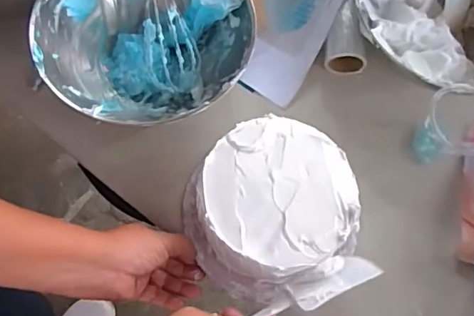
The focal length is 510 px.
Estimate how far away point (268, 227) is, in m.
0.49
